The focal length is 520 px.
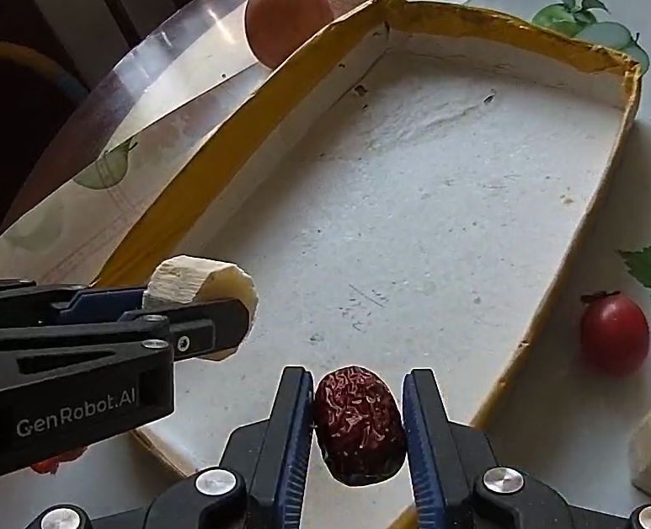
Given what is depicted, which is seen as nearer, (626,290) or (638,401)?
(638,401)

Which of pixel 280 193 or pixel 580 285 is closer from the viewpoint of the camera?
pixel 580 285

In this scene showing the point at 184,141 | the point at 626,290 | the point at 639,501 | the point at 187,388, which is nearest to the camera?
the point at 639,501

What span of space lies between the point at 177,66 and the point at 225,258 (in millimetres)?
326

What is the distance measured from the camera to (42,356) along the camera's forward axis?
10.8 centimetres

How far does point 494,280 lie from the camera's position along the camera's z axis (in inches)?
9.02

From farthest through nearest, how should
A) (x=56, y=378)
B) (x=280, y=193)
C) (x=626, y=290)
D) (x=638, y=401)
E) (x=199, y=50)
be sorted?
1. (x=199, y=50)
2. (x=280, y=193)
3. (x=626, y=290)
4. (x=638, y=401)
5. (x=56, y=378)

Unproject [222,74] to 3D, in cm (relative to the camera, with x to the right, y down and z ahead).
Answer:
(-10.0, -18.2, 47.0)

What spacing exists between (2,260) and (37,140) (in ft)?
3.53

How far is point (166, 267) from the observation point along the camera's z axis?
19.9 centimetres

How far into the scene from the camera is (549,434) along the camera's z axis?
187mm

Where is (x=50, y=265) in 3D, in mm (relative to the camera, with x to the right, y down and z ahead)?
(-179, 2, 304)

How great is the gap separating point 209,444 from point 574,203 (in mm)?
211

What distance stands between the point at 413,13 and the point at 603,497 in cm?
29.9

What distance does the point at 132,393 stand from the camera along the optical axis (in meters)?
0.11

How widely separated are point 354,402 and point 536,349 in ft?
0.41

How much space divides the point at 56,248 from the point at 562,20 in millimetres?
378

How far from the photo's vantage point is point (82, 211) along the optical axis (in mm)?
316

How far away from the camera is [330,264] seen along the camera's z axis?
0.26 metres

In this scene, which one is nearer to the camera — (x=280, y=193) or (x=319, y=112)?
(x=280, y=193)

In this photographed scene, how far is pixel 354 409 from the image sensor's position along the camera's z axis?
0.12 metres

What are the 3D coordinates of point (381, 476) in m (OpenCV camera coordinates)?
(0.012, 0.049, 0.113)

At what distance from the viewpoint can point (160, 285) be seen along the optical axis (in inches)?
7.68
